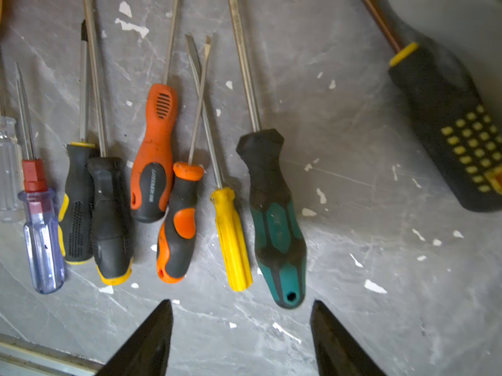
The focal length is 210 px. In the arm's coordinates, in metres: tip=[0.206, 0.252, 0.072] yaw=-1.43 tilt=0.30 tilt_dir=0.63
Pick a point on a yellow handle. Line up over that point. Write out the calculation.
Yellow handle: at (232, 236)
Going straight down, the gripper lands at: (246, 245)
Error right in the image: about -0.010 m
Error up in the image: about 0.007 m
Image right, in the arm's axes = (cos(yaw), sin(yaw)) = (cos(-1.43), sin(-1.43)) = (0.140, -0.990)
Image up, in the arm's axes = (-sin(yaw), cos(yaw)) = (0.990, 0.140)
Move = error right * image right + error up * image up = -0.010 * (0.140, -0.990) + 0.007 * (0.990, 0.140) = (0.006, 0.011) m
New position = tip + move = (0.206, 0.252) + (0.006, 0.011) = (0.212, 0.263) m
Length of the move = sqrt(0.006^2 + 0.011^2) = 0.013 m
Already lined up (within 0.02 m)? 0.013 < 0.02, so yes
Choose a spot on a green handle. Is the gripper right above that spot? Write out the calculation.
Green handle: at (277, 236)
Going straight down, the gripper lands at: (246, 245)
Error right in the image: about 0.021 m
Error up in the image: about 0.017 m
Image right, in the arm's axes = (cos(yaw), sin(yaw)) = (cos(-1.43), sin(-1.43)) = (0.140, -0.990)
Image up, in the arm's axes = (-sin(yaw), cos(yaw)) = (0.990, 0.140)
Move = error right * image right + error up * image up = 0.021 * (0.140, -0.990) + 0.017 * (0.990, 0.140) = (0.020, -0.018) m
New position = tip + move = (0.206, 0.252) + (0.020, -0.018) = (0.226, 0.234) m
Length of the move = sqrt(0.020^2 + (-0.018)^2) = 0.027 m
Lined up (within 0.02 m)? 0.027 >= 0.02, so no
